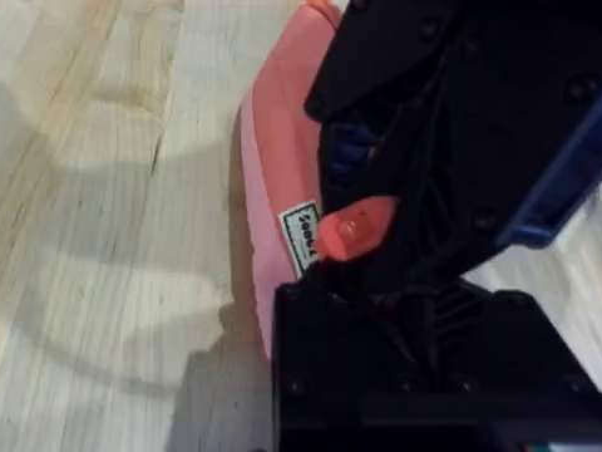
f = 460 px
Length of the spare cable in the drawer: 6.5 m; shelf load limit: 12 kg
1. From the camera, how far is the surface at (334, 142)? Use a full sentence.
Seen from the camera, the surface at (334, 142) lies at a depth of 171 mm.
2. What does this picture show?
It shows a black gripper reaching over a pink and coral fabric item on a light wooden surface.
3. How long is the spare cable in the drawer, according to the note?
6.5 m
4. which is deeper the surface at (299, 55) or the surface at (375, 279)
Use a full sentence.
Of the surface at (299, 55) and the surface at (375, 279), the more distant from the viewpoint is the surface at (299, 55).
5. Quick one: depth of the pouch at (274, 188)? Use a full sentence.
The pouch at (274, 188) appears at a camera distance of 225 mm.
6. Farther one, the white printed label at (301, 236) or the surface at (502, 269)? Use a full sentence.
Between the white printed label at (301, 236) and the surface at (502, 269), the object deeper in the scene is the surface at (502, 269).
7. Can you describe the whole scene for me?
A black robotic gripper with an orange-red tip fills much of the right side of the view. Partly behind it, a pink and coral fabric item with a small printed tag lies on a pale wooden surface. Soft shadows fall across the wood on the left.
